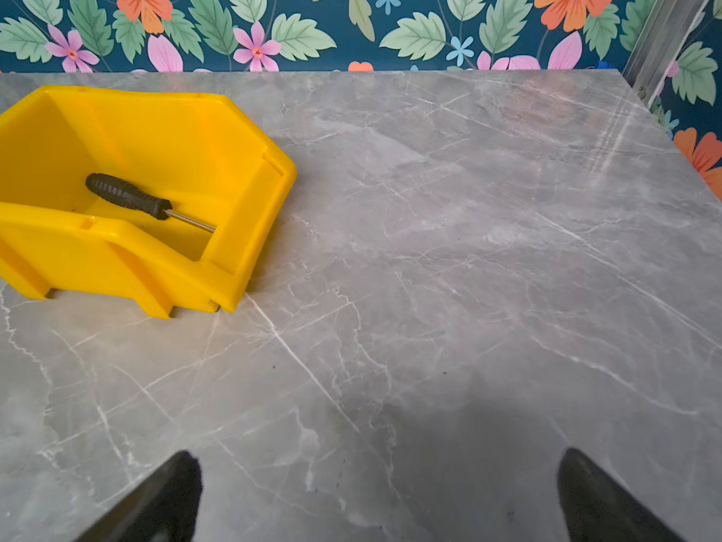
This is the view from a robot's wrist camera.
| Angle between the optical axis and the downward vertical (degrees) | 40 |
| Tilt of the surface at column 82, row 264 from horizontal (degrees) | 85 |
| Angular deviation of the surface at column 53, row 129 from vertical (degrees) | 0 |
